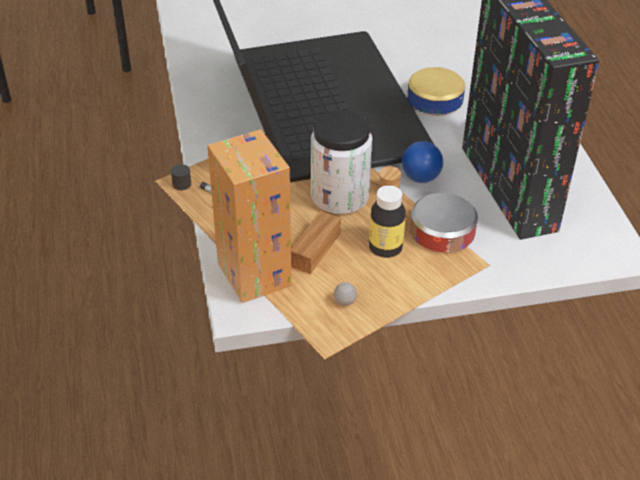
### Tell me if the block at x=315, y=242 is wider than 0.23 ft. Answer yes or no.
no

